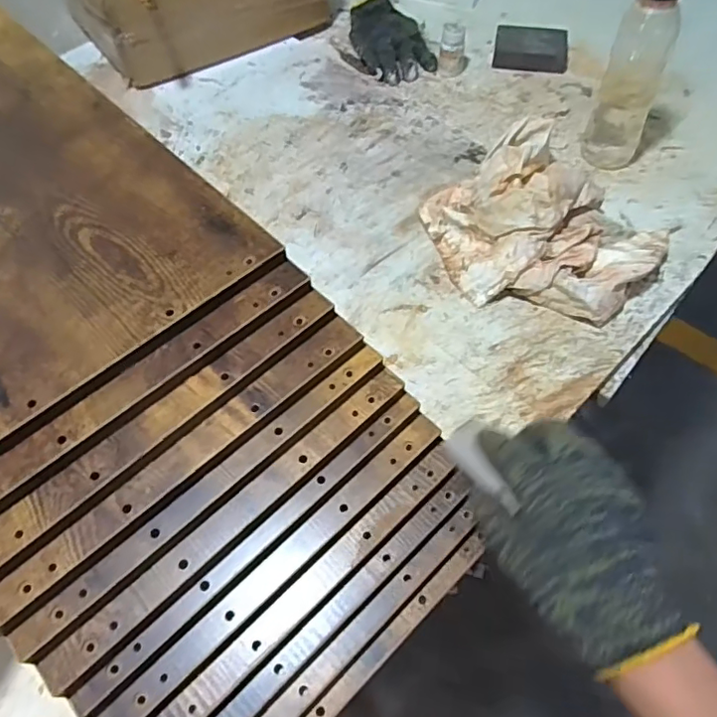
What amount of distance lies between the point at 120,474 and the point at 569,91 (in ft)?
2.423

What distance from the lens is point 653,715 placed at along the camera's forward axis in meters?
0.286

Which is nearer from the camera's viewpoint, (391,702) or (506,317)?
(506,317)

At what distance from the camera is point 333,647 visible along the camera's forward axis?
0.361 m

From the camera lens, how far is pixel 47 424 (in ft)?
1.069

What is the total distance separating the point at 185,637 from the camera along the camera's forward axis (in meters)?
0.333

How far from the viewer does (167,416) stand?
0.344 metres

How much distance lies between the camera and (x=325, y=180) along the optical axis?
0.639 m

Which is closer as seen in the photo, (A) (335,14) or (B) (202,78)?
(B) (202,78)

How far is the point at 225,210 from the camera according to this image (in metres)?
0.406

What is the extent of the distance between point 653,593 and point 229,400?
273 mm

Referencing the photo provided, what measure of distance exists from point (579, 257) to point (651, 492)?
1.220 metres

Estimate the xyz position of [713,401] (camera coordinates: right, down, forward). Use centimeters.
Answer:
(93.1, 11.3, 145.3)

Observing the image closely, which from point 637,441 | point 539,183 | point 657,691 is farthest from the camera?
point 637,441

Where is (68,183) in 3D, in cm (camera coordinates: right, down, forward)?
(-22.0, -13.3, 42.0)

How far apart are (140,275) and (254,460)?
0.478 ft

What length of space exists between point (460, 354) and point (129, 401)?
291 millimetres

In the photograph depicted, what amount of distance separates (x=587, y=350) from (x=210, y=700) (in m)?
0.409

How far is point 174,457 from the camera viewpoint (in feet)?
1.125

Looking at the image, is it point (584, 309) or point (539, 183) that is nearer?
point (584, 309)

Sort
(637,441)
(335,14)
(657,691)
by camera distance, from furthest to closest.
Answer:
(637,441)
(335,14)
(657,691)

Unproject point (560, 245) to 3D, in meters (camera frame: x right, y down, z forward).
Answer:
(0.196, -0.109, 0.538)

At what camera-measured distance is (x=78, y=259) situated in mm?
382
